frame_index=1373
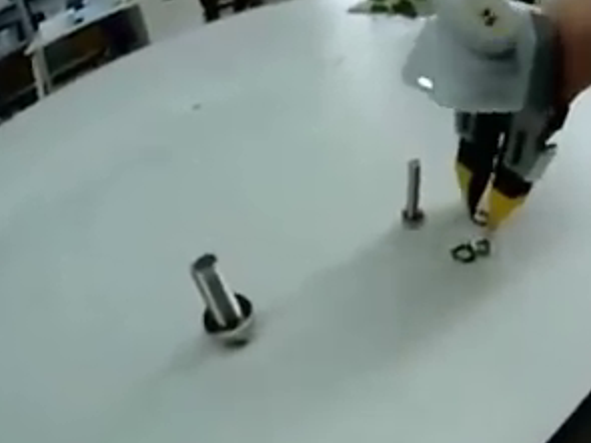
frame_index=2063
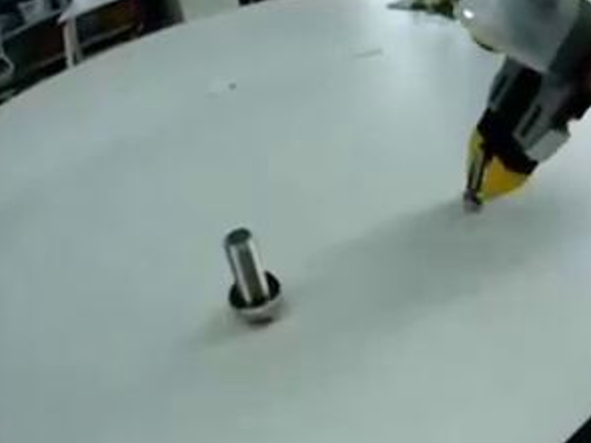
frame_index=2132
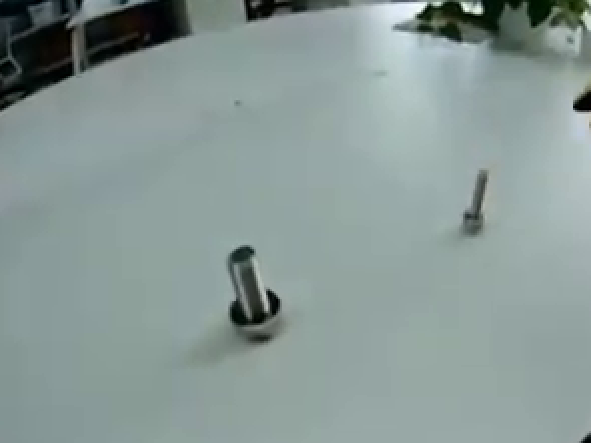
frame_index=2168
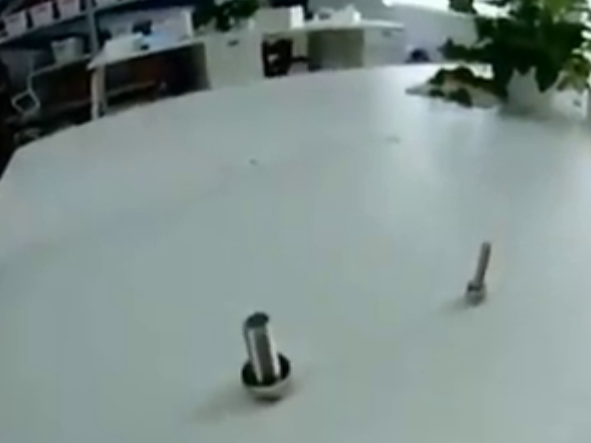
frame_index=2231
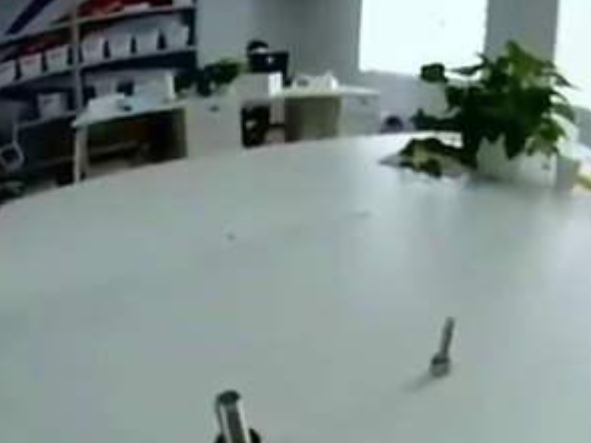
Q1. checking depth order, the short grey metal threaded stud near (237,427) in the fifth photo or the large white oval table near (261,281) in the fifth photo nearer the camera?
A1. short grey metal threaded stud

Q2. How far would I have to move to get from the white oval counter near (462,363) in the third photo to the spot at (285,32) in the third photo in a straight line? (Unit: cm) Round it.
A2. 90

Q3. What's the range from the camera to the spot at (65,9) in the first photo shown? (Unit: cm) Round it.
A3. 399

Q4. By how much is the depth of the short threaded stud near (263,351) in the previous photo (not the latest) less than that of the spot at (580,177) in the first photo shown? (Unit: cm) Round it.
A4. 10

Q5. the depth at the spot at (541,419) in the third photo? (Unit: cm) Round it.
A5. 21

